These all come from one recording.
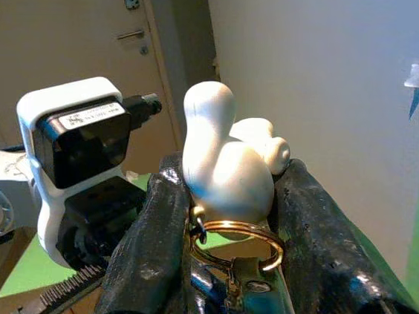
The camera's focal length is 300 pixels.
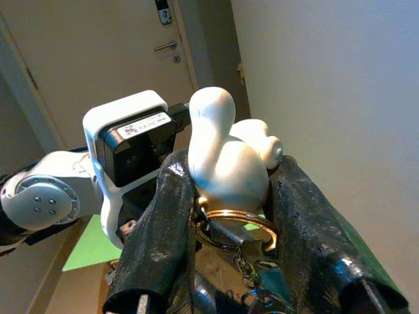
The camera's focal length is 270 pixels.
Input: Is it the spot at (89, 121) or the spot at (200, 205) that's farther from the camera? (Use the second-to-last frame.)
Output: the spot at (89, 121)
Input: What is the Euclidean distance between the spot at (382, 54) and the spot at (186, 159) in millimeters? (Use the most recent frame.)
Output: 348 mm
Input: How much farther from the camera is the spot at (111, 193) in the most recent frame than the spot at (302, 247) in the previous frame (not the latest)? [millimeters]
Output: 112 mm
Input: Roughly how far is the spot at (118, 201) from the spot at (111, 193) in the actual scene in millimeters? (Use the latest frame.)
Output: 8 mm
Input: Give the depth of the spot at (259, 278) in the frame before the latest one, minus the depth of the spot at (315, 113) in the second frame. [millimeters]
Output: -443 mm
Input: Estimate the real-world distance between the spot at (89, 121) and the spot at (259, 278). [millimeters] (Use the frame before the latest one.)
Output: 101 mm
